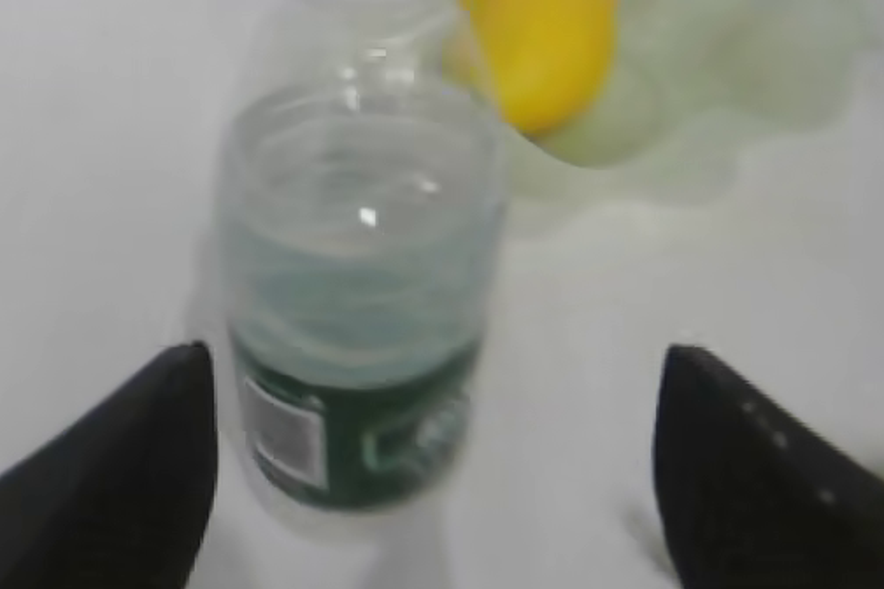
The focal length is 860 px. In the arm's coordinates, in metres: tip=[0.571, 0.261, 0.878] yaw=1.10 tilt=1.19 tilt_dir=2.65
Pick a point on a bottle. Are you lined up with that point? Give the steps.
Bottle: at (365, 190)
Where the gripper would land, going straight down: below the image
Gap right in the image ≈ -0.012 m
Gap up in the image ≈ 0.043 m
Image right, in the arm's axes = (cos(yaw), sin(yaw)) = (cos(1.10), sin(1.10)) = (0.454, 0.891)
Image up, in the arm's axes = (-sin(yaw), cos(yaw)) = (-0.891, 0.454)
Move = gap right × image right + gap up × image up = -0.012 × (0.454, 0.891) + 0.043 × (-0.891, 0.454) = (-0.044, 0.009) m
New position = tip + move = (0.571, 0.261) + (-0.044, 0.009) = (0.527, 0.270) m
Length of the move = √((-0.044)² + 0.009²) = 0.045 m
Lined up (within 0.02 m)? 0.045 ≥ 0.02, so no
